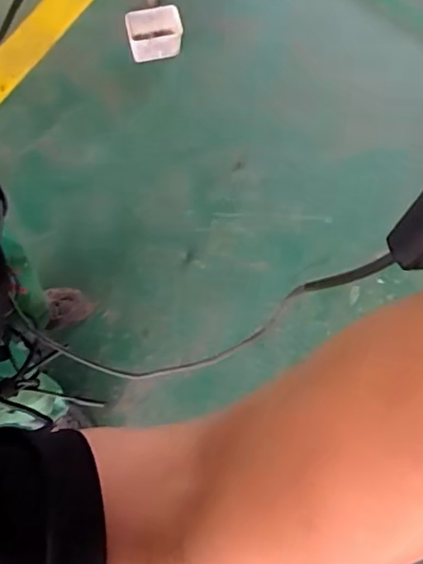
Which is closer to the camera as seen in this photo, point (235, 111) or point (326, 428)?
point (326, 428)

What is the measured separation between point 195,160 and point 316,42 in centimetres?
56.2

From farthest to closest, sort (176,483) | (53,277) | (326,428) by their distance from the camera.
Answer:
1. (53,277)
2. (176,483)
3. (326,428)

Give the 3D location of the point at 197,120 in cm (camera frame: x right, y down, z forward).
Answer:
(-4.4, -48.3, 170.4)

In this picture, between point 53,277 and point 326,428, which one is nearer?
point 326,428

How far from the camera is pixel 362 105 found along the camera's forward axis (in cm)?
171.8

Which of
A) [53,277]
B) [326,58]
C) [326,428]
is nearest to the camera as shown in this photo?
[326,428]

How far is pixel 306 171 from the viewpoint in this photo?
65.24 inches

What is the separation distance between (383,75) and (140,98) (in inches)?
29.23

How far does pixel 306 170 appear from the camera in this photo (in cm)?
165.8

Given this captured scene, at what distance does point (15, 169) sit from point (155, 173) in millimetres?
396

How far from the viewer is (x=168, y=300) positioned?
5.197ft

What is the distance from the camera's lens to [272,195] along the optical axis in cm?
163.1

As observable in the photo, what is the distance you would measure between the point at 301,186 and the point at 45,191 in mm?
735

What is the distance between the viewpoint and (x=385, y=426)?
0.17m

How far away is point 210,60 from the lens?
5.846 feet

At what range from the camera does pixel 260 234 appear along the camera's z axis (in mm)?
1599

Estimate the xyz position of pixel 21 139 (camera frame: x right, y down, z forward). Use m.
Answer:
(-0.540, -0.405, 1.596)

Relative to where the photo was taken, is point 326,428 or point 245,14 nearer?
point 326,428

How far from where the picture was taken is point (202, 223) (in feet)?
5.30

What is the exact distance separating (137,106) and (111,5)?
0.32m

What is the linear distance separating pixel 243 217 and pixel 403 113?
22.56 inches

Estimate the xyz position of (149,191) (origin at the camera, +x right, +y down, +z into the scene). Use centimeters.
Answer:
(-17.8, -26.1, 162.0)
